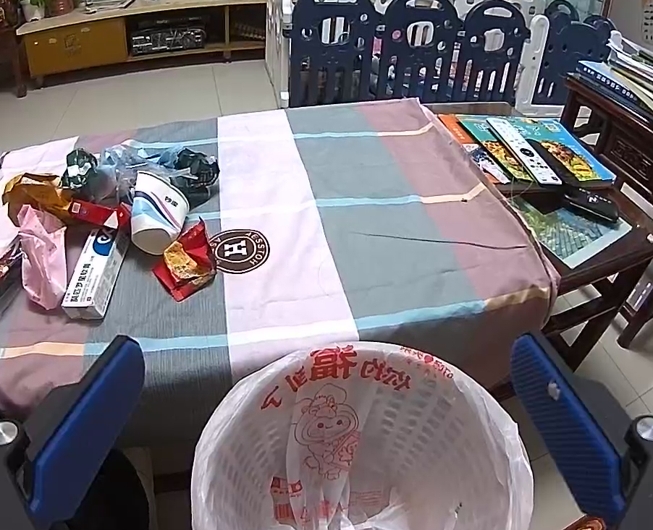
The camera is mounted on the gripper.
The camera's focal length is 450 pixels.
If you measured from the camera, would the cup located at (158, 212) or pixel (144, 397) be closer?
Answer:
Pixel (144, 397).
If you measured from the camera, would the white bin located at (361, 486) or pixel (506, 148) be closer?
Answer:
The white bin located at (361, 486).
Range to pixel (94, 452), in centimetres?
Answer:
9.2 cm.
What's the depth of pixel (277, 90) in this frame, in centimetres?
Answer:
190.2 cm.
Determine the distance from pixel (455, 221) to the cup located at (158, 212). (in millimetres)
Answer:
390 mm.
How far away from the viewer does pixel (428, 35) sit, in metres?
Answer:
1.683 m.
